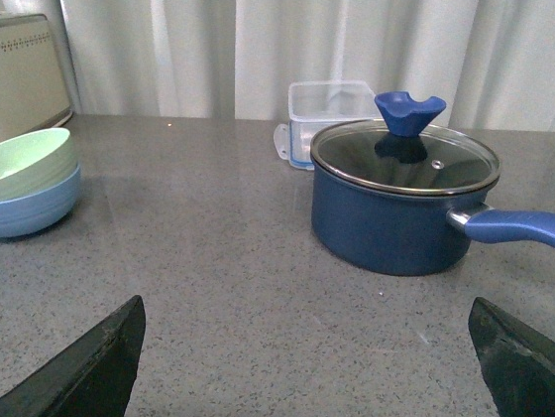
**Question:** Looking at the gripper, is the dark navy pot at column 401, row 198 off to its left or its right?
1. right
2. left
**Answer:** 1

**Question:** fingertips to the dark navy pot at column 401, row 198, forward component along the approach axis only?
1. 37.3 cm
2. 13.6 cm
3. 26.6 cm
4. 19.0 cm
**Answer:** 4

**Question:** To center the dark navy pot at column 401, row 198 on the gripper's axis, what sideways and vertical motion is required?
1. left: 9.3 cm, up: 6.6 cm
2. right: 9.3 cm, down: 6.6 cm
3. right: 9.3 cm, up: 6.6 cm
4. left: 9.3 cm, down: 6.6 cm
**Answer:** 2

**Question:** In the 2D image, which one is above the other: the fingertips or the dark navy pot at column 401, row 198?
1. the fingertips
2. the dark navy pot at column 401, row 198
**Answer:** 2

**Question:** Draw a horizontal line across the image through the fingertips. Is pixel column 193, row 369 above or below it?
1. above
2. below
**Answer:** 2

